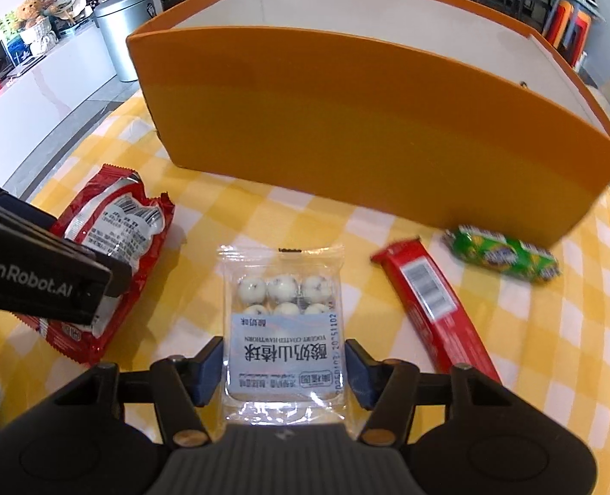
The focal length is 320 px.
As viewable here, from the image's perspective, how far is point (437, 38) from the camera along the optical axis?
0.255m

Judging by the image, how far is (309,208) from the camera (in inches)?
8.11

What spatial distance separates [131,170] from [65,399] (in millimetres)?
144

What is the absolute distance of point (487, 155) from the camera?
0.464ft

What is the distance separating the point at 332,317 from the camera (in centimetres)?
13.6

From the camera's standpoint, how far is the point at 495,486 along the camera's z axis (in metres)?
0.037

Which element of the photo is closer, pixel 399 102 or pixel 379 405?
pixel 379 405

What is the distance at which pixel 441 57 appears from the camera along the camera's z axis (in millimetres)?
110

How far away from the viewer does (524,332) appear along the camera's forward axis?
0.528ft

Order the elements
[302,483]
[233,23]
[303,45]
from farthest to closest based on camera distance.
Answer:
[233,23] → [303,45] → [302,483]

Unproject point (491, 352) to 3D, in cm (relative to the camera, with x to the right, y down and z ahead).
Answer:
(10.9, 5.8, 15.6)

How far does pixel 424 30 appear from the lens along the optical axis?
252 millimetres

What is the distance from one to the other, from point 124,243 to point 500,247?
0.687ft

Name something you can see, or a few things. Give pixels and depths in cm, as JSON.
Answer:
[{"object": "long red bar wrapper", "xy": [432, 306], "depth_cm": 15.7}, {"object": "pale blue label", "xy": [284, 323], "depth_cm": 13.3}, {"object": "green wrapped roll", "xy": [500, 255], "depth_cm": 17.1}]

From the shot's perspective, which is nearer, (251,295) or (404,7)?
(251,295)

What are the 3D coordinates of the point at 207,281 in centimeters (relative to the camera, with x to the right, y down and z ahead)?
(-5.5, 1.9, 17.8)

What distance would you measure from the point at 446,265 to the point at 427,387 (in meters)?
0.119

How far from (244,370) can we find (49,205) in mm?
234
